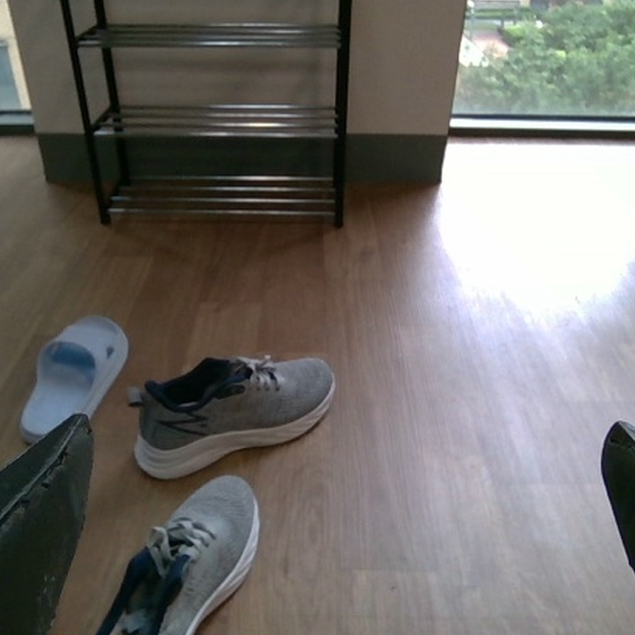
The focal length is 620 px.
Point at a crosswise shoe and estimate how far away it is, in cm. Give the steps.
Position in the image: (227, 407)
Edges: (140, 435), (332, 371)
Size in the image = sqrt((332 - 140)**2 + (435 - 371)**2) = 202 px
True size ~ 24.6 cm
Depth = focal length * true size / size in the image = 620 * 24.6 / 202 = 75.5 cm
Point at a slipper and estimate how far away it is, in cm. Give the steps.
Position in the image: (79, 362)
Edges: (37, 360), (101, 401)
Size in the image = sqrt((101 - 37)**2 + (401 - 360)**2) = 76 px
True size ~ 10.1 cm
Depth = focal length * true size / size in the image = 620 * 10.1 / 76 = 82.4 cm
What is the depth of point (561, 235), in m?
1.183
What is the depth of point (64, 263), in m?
1.101
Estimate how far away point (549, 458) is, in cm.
72.5
